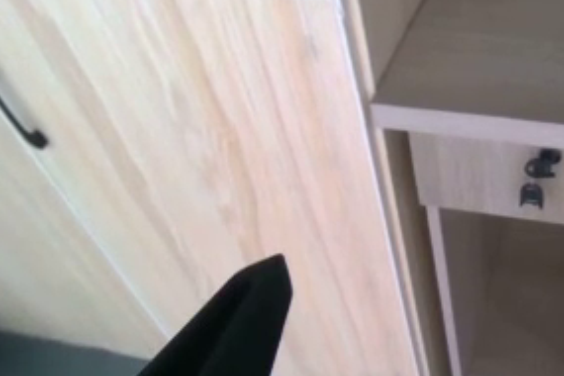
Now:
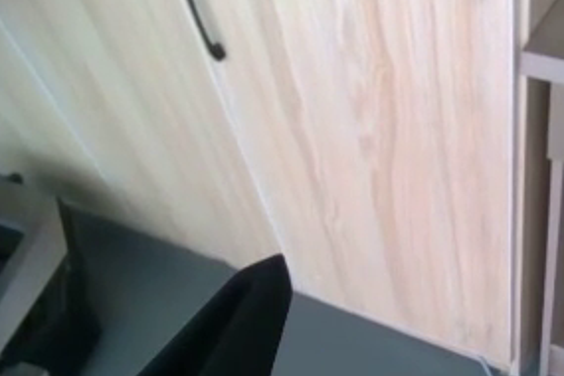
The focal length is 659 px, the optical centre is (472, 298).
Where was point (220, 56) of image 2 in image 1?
[42, 144]
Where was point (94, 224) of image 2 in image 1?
out of view
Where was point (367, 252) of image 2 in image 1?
hidden
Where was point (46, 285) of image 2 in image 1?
out of view
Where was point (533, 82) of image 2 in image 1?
[389, 133]
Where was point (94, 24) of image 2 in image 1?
out of view
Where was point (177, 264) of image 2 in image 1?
[48, 360]
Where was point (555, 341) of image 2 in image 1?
out of view
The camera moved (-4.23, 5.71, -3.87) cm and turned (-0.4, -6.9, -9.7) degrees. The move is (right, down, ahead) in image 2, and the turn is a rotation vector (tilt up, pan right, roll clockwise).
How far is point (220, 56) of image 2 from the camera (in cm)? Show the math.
In image 1: (42, 144)
Lens distortion: small
With the camera's turn undone = (42, 144) rotated by (0.4, 6.9, 9.7) degrees = (176, 90)
Disparity in x = 176 - 220 = -44 px
Pixels from centre = 176 - 472 = -296 px
Depth = (focal length * move right - pixels from centre * move ahead) / disparity = (659 * (-4.23) - (-296) * (-3.87)) / (-44) = (-2787.57 - 1145.52) / (-44) = -3933.09 / (-44) = 89.4 cm
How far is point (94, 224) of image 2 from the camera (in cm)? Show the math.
In image 1: out of view, so can't triangulate
Depth: about 149.7 cm
